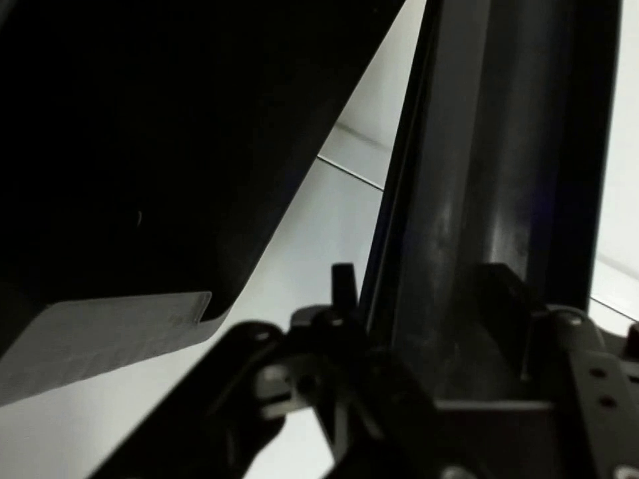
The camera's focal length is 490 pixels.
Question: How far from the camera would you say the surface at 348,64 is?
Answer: 573 millimetres

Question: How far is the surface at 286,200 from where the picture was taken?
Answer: 596 millimetres

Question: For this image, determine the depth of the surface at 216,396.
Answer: 96 millimetres

